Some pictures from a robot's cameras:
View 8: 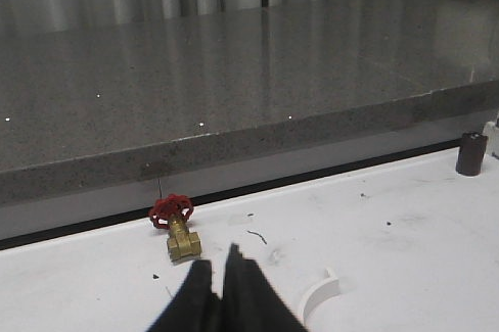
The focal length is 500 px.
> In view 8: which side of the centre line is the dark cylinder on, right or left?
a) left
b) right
b
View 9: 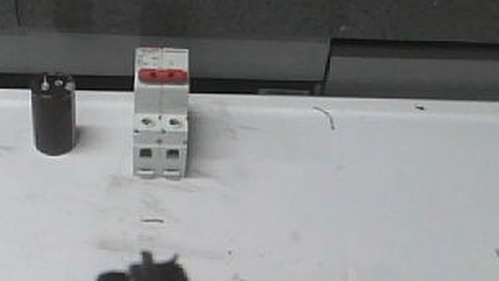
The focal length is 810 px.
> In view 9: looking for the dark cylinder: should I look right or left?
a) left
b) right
a
